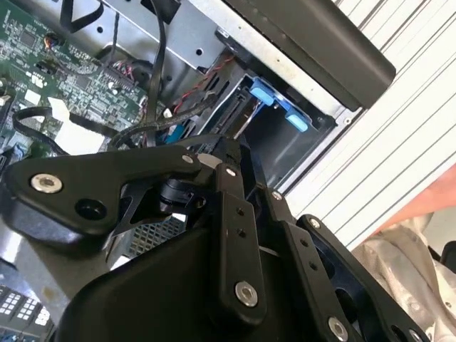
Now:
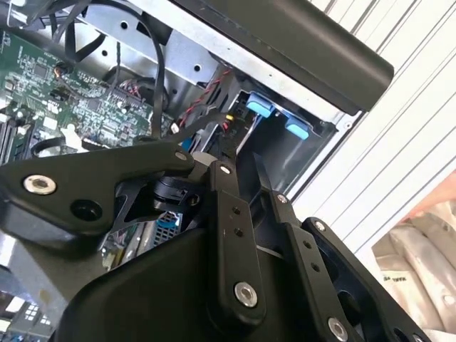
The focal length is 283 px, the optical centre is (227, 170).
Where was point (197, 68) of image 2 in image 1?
[198, 51]
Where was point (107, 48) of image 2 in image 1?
[104, 23]
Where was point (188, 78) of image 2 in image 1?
[189, 61]
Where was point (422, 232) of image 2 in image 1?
[393, 243]
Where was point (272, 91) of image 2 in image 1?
[278, 77]
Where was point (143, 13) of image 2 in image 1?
out of view
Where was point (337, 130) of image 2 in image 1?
[336, 125]
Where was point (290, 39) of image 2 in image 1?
[302, 25]
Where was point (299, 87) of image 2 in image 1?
[305, 77]
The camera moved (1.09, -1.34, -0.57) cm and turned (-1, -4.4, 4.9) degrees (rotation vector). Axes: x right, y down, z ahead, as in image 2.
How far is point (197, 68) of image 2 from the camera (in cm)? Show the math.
In image 1: (198, 51)
Lens distortion: small
Without the rotation = (198, 51) rotated by (1, 4.4, -4.9) degrees = (209, 48)
Parallax in y = 48 − 68 = -20 px
Pixels from centre = 48 − 170 = -122 px
Depth = (focal length × move down − pixels from centre × move ahead) / parallax = (283 × (-1.34) − (-122) × (-0.57)) / (-20) = (-379.22 − 69.54) / (-20) = -448.76 / (-20) = 22.4 cm
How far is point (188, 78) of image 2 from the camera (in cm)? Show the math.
In image 1: (189, 61)
Lens distortion: small
Without the rotation = (189, 61) rotated by (1, 4.4, -4.9) degrees = (201, 59)
Parallax in y = 59 − 78 = -19 px
Pixels from centre = 59 − 170 = -111 px
Depth = (focal length × move down − pixels from centre × move ahead) / parallax = (283 × (-1.34) − (-111) × (-0.57)) / (-19) = (-379.22 − 63.27) / (-19) = -442.49 / (-19) = 23.3 cm
